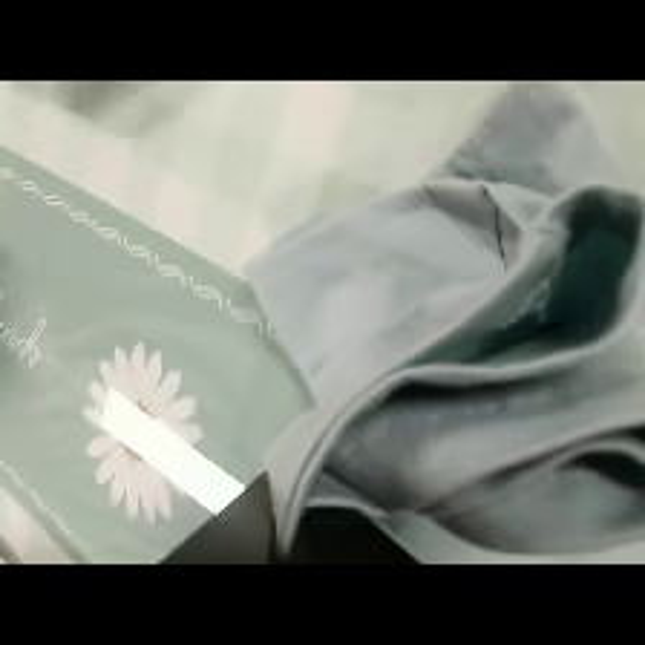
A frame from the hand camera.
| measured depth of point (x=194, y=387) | 44.5 cm |
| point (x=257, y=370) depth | 41.0 cm |
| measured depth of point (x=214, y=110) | 41.1 cm |
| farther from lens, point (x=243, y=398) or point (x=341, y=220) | point (x=243, y=398) |
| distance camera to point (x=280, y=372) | 39.9 cm |
